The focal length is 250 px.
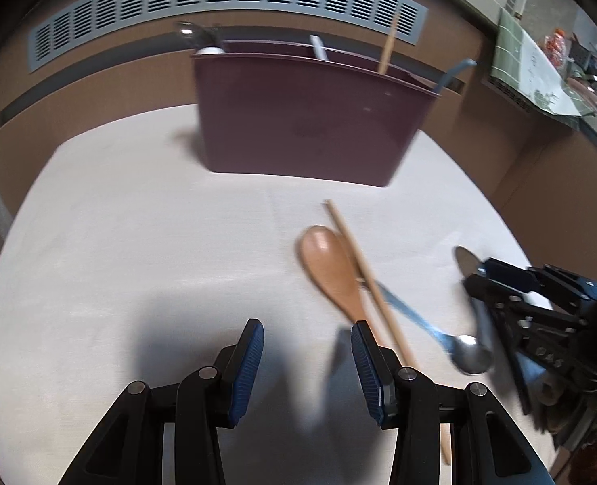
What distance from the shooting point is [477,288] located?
151 mm

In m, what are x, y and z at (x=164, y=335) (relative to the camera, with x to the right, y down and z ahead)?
(-0.074, 0.049, 0.115)

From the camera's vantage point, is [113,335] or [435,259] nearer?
[113,335]

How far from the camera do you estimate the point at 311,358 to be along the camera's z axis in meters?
0.120

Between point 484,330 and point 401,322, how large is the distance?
0.266ft

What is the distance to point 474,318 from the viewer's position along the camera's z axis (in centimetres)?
14.8

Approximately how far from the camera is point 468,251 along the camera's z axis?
19.1cm

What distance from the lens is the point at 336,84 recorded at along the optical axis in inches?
5.64

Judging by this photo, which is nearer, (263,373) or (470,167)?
(263,373)

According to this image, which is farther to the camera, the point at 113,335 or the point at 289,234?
the point at 289,234

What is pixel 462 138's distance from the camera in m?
0.446

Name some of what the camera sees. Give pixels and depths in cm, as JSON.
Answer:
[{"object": "metal spoon", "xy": [458, 347], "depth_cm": 13.0}]

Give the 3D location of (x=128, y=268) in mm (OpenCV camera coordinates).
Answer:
(-111, 15, 135)

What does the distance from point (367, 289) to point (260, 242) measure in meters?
0.076

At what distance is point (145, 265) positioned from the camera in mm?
139

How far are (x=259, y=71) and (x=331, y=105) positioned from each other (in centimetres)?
5.6

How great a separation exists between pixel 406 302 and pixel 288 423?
0.105 m

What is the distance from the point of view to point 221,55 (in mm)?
121
